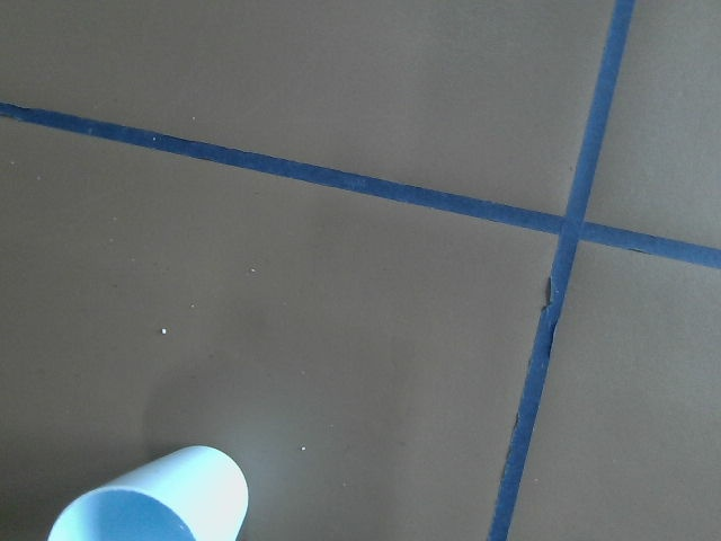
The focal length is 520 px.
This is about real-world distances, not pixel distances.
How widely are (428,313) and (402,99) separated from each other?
122mm

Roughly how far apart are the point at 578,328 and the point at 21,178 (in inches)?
13.48

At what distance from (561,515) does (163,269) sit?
267 mm

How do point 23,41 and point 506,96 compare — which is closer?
point 506,96

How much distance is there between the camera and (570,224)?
0.285m

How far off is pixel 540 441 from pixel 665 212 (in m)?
0.142

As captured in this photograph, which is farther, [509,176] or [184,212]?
[184,212]

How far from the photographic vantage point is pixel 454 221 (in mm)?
292

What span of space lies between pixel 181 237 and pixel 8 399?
0.153 meters

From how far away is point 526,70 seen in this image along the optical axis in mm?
286

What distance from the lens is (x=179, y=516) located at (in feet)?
0.740

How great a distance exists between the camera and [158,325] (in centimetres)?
31.3

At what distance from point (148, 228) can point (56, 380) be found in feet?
0.365

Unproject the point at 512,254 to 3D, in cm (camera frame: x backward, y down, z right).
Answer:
(-28.9, -0.8, 8.3)

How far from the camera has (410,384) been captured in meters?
0.296

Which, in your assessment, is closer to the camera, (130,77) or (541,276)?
(541,276)

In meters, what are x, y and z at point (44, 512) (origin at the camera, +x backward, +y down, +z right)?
(-0.323, 0.152, -0.198)

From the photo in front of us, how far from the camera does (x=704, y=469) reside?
27.9 cm

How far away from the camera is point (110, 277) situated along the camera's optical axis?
1.035 feet

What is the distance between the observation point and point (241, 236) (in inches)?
12.05

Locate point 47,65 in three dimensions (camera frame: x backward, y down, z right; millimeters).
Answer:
(-318, -124, -192)
